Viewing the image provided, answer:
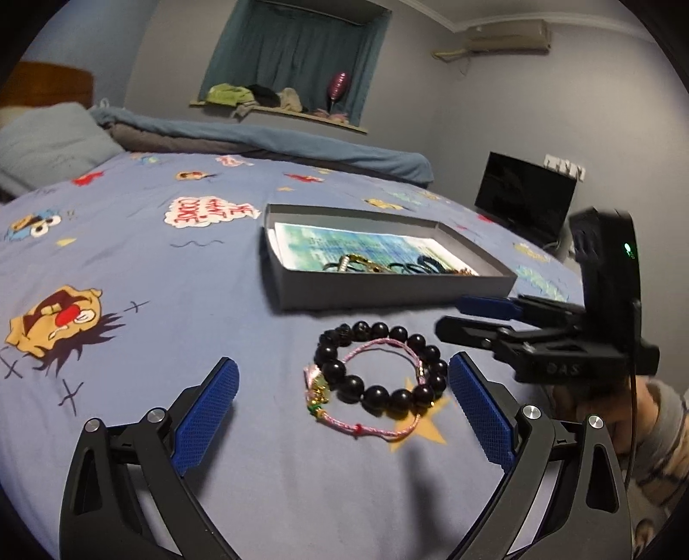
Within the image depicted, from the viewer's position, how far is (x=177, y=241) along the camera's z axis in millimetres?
250

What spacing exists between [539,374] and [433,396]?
0.064 meters

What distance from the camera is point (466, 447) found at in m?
0.121

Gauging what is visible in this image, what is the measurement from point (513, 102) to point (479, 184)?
0.806 metres

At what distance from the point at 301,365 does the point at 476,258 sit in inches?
12.47

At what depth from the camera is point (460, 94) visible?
74.38 inches

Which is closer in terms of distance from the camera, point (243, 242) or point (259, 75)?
point (243, 242)

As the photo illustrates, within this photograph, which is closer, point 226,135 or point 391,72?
point 226,135

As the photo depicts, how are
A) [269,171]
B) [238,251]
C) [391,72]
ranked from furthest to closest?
[391,72] > [269,171] > [238,251]

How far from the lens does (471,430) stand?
0.432 ft

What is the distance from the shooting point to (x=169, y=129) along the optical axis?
2.610ft

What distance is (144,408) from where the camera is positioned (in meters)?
0.092

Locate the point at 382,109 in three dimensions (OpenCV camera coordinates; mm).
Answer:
(357, -1678, 2126)

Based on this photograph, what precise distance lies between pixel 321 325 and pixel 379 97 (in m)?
2.606

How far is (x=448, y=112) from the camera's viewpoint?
6.808 ft

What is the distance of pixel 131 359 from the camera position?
0.113 meters

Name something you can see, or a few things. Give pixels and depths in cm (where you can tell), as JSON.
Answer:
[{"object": "grey shallow box", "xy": [388, 291], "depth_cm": 22.3}, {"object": "dark bead bracelet", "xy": [373, 394]}, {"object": "dark screen", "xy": [526, 198], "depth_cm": 132.6}, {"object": "thin pink cord bracelet", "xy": [375, 431]}]

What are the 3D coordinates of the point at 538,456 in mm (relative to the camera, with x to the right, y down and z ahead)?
(51, 45, 45)
